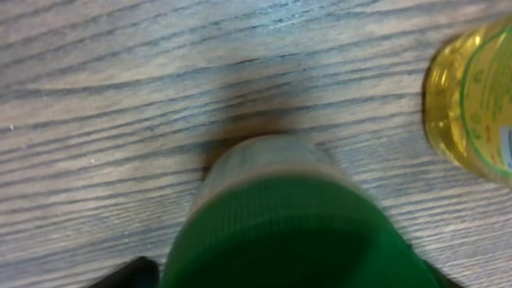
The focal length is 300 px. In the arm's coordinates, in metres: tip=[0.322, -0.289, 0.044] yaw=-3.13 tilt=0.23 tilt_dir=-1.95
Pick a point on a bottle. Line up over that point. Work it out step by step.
Bottle: pixel (499, 80)
Where the gripper would land: (268, 212)
Gap right in the image ≈ 0.071 m
Gap up in the image ≈ 0.061 m
Image right, in the arm's axes = (cos(yaw), sin(yaw)) = (cos(-3.13), sin(-3.13)) = (-1.000, -0.012)
Image up, in the arm's axes = (-sin(yaw), cos(yaw)) = (0.012, -1.000)
Move = gap right × image right + gap up × image up = 0.071 × (-1.000, -0.012) + 0.061 × (0.012, -1.000) = (-0.070, -0.062) m
New position = tip + move = (0.322, -0.289) + (-0.070, -0.062) = (0.252, -0.351) m
Distance to move = √((-0.070)² + (-0.062)²) = 0.094 m
Lined up to begin with (within 0.02 m)? 0.094 ≥ 0.02, so no
